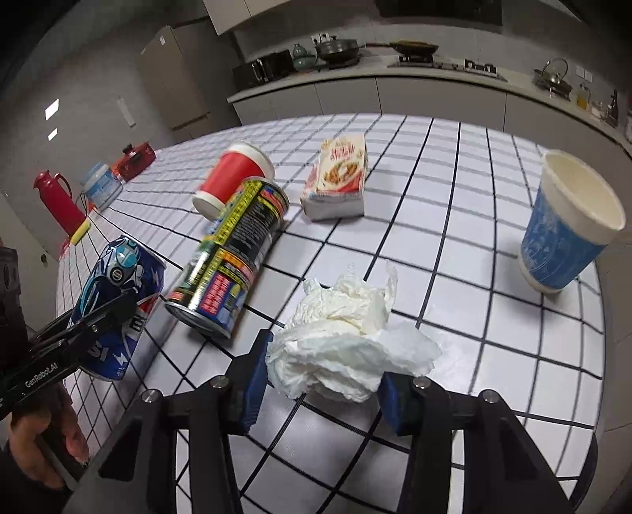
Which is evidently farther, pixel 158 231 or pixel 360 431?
pixel 158 231

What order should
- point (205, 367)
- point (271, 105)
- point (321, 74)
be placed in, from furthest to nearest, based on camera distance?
point (271, 105) > point (321, 74) > point (205, 367)

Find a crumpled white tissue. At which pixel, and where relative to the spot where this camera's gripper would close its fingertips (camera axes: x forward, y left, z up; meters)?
(343, 336), offset (-0.037, -0.009, 0.012)

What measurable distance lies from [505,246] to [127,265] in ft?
0.958

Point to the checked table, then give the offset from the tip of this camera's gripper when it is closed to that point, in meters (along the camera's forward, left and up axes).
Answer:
(454,178), offset (0.086, -0.143, 0.137)

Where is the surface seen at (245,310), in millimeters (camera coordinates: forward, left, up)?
(183, 57, -29)

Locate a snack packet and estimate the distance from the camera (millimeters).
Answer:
(339, 178), 214 millimeters

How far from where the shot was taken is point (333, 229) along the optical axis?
210mm

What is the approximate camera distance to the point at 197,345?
6.85 inches

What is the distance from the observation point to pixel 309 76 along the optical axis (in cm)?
126.8

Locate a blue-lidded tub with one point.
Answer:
(103, 185)

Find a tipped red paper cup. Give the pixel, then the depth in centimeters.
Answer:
(233, 174), 22.6 centimeters

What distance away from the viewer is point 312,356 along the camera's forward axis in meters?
0.090

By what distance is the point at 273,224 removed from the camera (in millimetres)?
196

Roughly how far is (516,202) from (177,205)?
466 mm

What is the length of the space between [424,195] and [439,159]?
79mm

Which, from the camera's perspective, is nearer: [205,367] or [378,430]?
[378,430]

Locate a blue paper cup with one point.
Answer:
[569, 229]

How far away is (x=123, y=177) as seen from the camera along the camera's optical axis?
652mm

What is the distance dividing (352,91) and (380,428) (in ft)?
5.434

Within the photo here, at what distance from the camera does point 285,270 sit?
0.644 ft

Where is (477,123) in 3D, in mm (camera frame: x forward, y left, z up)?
(976, -914, 855)

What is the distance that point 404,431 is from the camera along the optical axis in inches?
2.51
